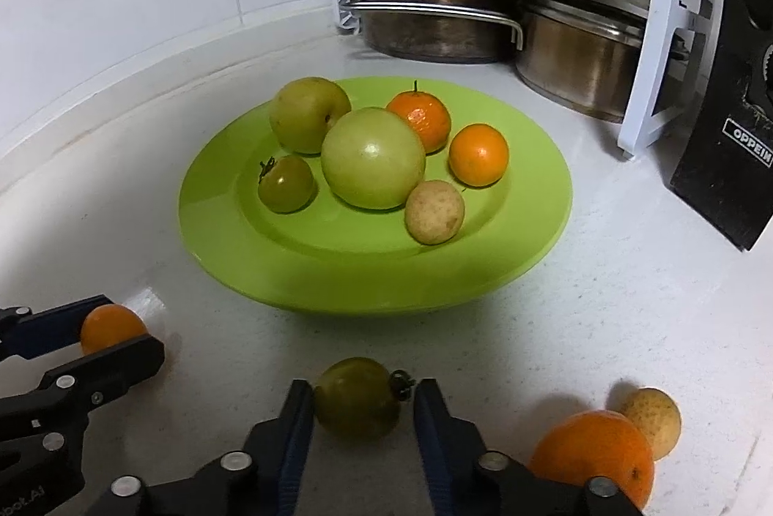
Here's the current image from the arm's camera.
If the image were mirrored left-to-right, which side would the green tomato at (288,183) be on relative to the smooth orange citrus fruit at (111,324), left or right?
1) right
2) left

2

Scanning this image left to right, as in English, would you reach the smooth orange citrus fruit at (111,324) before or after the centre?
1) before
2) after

1

